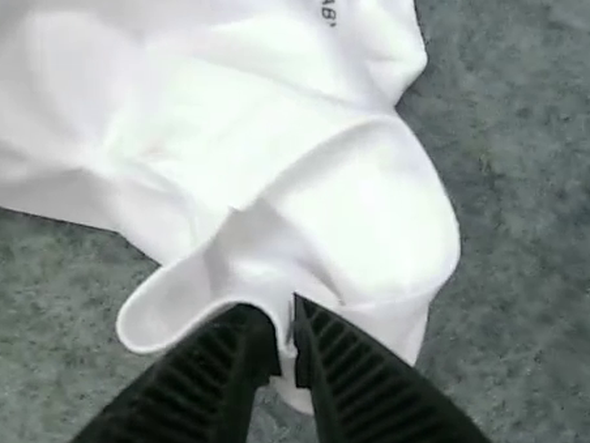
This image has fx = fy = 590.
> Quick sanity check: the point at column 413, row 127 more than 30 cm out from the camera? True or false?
false
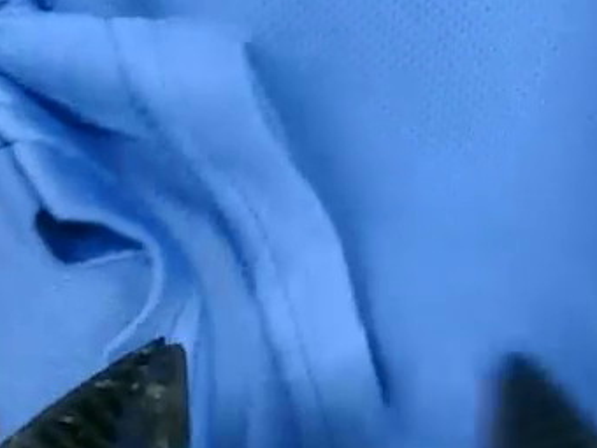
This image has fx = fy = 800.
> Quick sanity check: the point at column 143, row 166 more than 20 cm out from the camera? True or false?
false
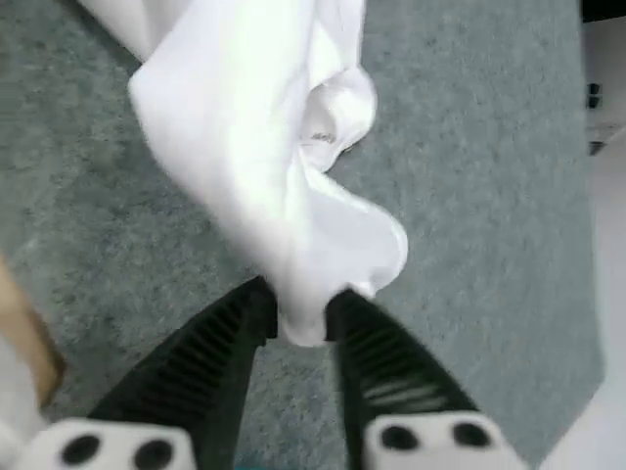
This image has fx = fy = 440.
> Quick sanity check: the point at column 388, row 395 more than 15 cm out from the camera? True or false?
false
